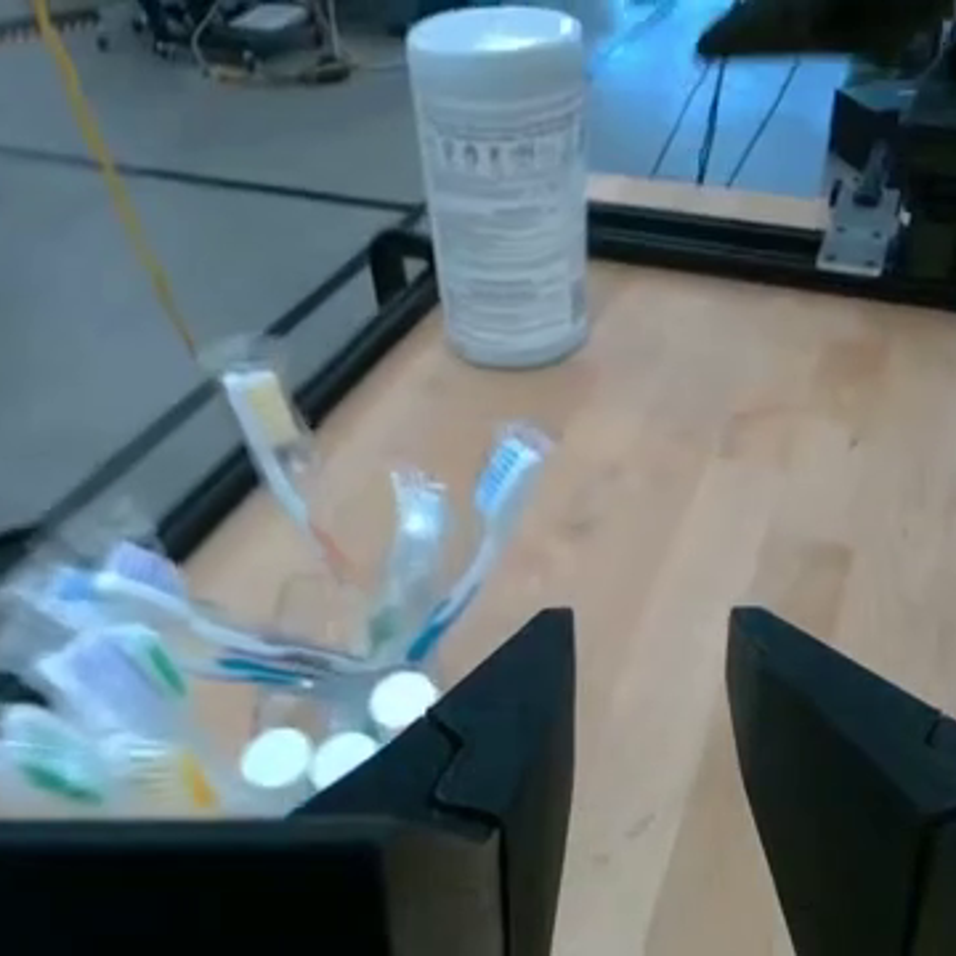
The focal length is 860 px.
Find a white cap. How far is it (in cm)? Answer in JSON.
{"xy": [410, 686], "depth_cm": 29.2}
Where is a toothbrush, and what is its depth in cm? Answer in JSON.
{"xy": [511, 474], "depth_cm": 27.0}
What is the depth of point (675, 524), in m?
0.485
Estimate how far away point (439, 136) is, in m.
0.513
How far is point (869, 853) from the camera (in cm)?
6.7
